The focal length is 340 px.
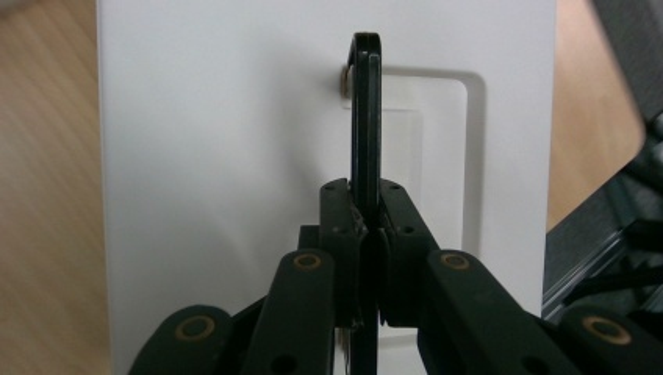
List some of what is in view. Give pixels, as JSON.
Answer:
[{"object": "lid", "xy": [218, 157]}]

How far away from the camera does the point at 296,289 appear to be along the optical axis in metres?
0.06

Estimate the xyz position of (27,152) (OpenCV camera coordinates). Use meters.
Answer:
(-0.172, -0.020, 0.192)

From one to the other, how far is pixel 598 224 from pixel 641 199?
23.2cm

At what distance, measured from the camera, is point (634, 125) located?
1.050ft

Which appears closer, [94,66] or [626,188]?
[94,66]

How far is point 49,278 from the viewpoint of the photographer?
0.20 metres

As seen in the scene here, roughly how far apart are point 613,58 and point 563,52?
0.06m

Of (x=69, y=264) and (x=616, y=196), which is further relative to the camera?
(x=616, y=196)

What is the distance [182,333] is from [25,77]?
0.22 m

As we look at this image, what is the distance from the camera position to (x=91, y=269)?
7.96 inches

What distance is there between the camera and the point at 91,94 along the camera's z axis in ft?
0.65

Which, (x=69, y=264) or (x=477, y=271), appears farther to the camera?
(x=69, y=264)

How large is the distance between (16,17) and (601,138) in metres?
0.44

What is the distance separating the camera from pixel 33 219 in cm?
19.4

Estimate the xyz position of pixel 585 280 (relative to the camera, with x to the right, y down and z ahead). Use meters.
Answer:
(0.966, 0.355, 1.278)

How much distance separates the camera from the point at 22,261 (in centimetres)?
19.3

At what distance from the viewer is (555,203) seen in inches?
11.67
